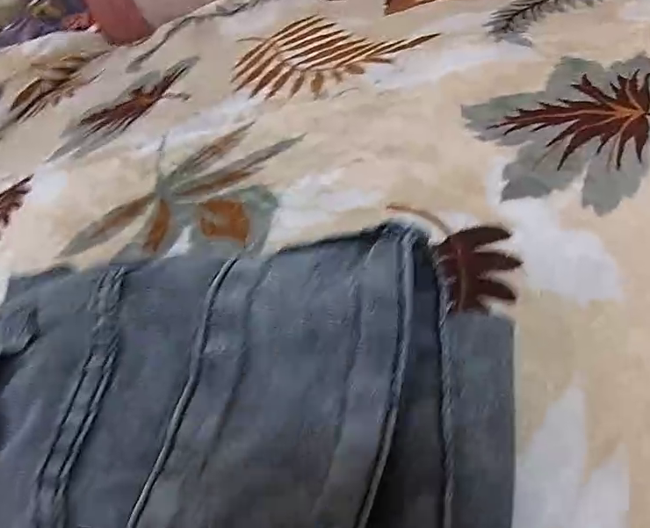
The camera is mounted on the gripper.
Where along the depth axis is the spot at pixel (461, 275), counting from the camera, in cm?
23.3
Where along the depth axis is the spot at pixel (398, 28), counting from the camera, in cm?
41.5
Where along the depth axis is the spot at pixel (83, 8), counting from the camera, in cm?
67.1
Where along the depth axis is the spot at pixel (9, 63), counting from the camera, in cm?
66.2
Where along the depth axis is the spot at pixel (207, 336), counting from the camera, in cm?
18.1
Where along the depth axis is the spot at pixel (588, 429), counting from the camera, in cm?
16.9
